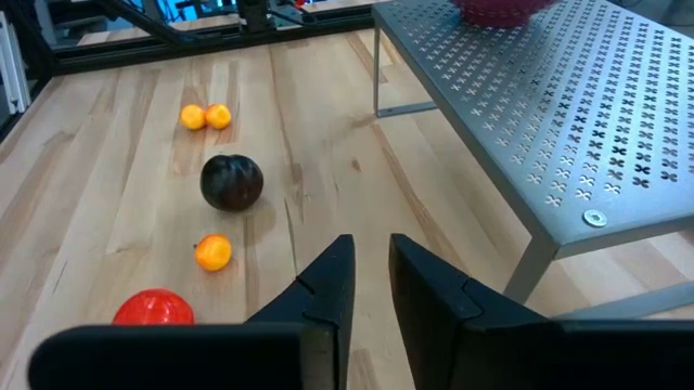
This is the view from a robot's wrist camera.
- If I widen the canvas only on the side opposite where the red ball lies relative to the gripper, do I extend the left or right edge?
[A] right [B] left
- [A] right
- Suppose the photo fades out column by column, beginning on the right. Is the red ball gone before the middle of the picture?
[A] yes [B] no
- [B] no
